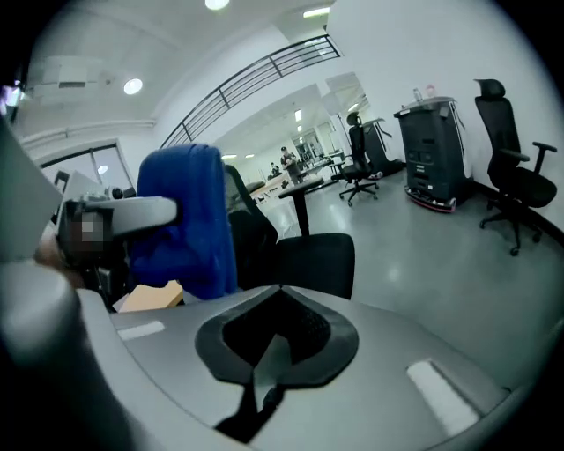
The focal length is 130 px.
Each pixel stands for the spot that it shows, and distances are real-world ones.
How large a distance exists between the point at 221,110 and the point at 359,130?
11.081 ft

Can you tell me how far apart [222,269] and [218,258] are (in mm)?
15

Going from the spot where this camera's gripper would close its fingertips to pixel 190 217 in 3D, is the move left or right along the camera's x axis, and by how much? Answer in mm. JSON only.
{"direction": "left", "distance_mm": 73}

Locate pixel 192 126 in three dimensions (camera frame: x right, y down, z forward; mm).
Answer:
(-2607, -2731, 2972)

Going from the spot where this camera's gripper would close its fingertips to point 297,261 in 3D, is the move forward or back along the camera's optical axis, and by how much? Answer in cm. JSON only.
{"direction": "forward", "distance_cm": 50.3}

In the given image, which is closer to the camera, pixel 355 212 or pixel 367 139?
pixel 355 212

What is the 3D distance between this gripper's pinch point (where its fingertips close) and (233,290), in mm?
65

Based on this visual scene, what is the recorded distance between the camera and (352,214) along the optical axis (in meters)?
1.659

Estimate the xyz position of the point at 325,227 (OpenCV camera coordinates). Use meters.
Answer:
(0.577, 0.104, 1.708)

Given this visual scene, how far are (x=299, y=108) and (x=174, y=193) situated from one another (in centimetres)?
493.2

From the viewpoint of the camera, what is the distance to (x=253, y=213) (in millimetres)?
731

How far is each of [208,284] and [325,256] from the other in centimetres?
51.4

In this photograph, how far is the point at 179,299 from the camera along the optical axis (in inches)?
14.55

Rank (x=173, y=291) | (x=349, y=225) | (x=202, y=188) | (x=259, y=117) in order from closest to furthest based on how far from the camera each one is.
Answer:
(x=202, y=188)
(x=173, y=291)
(x=349, y=225)
(x=259, y=117)

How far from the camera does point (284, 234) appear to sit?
2.058 meters

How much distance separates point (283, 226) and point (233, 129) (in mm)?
2869

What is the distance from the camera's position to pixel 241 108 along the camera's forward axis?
103.77 inches

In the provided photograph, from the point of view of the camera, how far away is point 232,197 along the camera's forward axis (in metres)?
0.682

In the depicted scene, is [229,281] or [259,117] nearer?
[229,281]

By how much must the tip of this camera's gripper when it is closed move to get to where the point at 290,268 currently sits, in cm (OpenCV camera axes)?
(4.6, 17.1, 48.6)

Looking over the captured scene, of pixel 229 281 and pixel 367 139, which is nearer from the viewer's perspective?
pixel 229 281

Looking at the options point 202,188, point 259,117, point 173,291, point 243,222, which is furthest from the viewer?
point 259,117

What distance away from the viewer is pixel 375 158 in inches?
79.39

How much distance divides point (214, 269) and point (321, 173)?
3.888 meters

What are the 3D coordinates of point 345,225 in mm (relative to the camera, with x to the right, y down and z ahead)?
(789, 64, 1549)

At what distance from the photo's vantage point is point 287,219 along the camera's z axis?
99.43 inches

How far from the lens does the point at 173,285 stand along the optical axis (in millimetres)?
441
